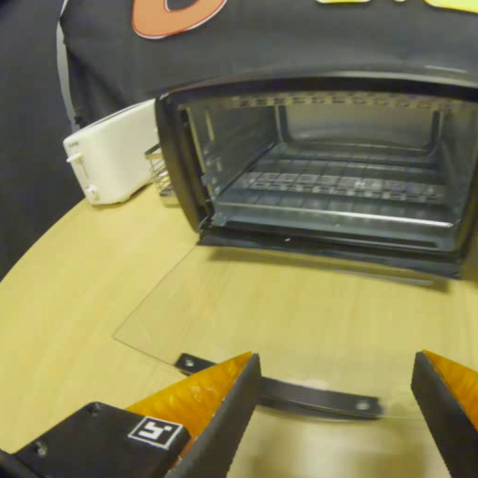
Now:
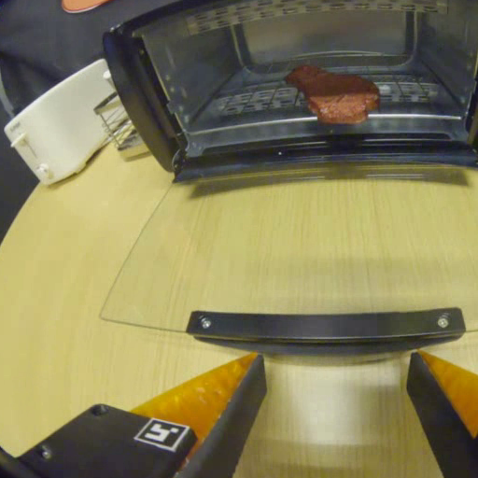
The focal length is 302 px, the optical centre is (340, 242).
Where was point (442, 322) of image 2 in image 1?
[362, 407]
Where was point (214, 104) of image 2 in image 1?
[246, 176]
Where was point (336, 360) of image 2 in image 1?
[277, 415]
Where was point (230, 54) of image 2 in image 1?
[270, 128]
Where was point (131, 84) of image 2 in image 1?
[172, 149]
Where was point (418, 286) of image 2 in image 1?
[363, 374]
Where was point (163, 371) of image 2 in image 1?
[151, 389]
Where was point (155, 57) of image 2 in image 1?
[196, 130]
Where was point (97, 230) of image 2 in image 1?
[127, 263]
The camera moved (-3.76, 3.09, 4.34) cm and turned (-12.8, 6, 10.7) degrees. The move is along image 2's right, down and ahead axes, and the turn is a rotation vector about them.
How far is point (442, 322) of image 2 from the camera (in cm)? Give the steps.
In image 1: (362, 407)
Lens distortion: too large to triangulate
Estimated depth ≈ 14.0 cm
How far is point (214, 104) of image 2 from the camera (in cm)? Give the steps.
In image 1: (246, 176)
Lens distortion: too large to triangulate
Estimated depth ≈ 27.2 cm
